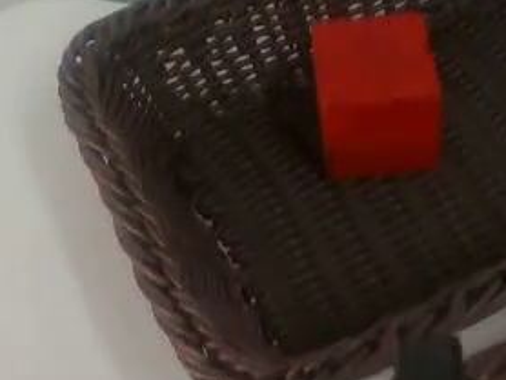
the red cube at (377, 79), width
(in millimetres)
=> 49 mm
